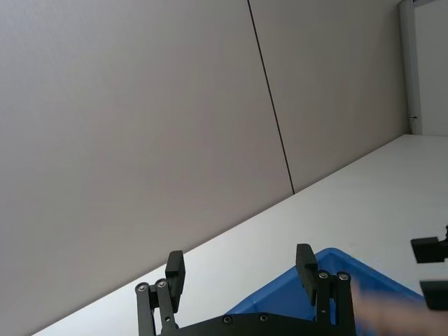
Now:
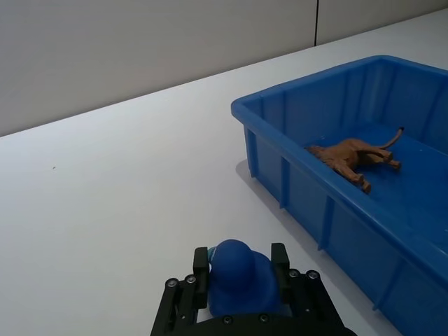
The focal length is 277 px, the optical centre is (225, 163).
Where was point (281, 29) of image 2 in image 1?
[261, 188]
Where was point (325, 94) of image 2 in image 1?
[290, 292]
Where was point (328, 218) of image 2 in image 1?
out of view
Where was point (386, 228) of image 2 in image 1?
out of view
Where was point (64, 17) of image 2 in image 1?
[86, 229]
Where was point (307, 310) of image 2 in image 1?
on the gripper
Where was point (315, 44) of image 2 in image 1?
[293, 192]
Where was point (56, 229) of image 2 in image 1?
out of view
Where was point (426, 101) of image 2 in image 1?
[372, 292]
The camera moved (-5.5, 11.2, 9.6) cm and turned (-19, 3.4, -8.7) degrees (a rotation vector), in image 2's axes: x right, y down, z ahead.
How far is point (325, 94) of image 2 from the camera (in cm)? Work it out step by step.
Same point in image 1: (290, 292)
Lens distortion: small
Corrected for the turn = (290, 292) rotated by (19, -3.4, 8.7) degrees = (256, 198)
Shift in y = 198 − 94 = 104 px
Pixels from centre = 198 − 163 = 35 px
Depth = (focal length × move down − pixels from centre × move ahead) ÷ shift = (277 × 11.2 − 35 × 9.6) ÷ 104 = (3102.4 − 336) ÷ 104 = 2766.4 ÷ 104 = 26.6 cm
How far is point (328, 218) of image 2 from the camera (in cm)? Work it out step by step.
Same point in image 1: out of view, so can't triangulate
Depth ≈ 16.5 cm
